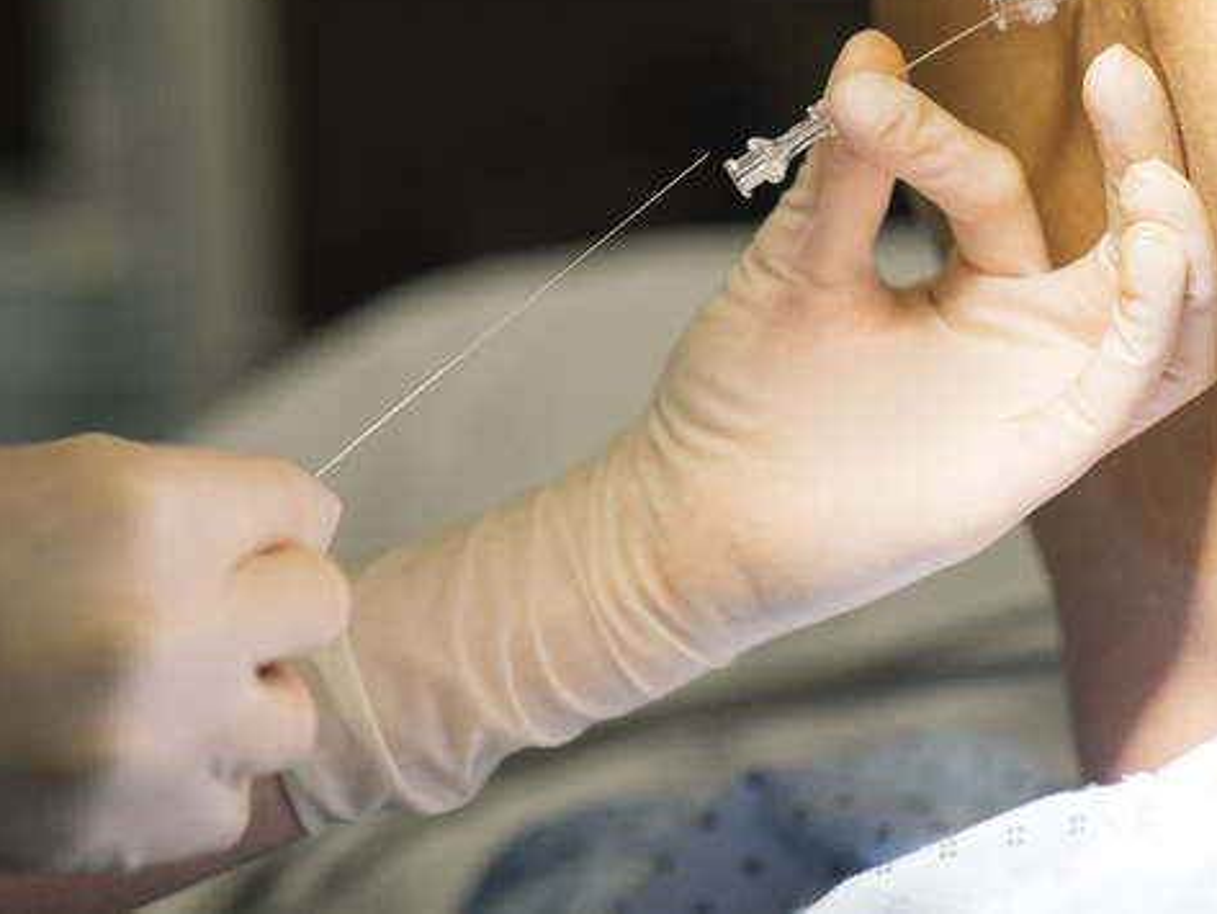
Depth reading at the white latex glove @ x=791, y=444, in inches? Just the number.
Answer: 22.6
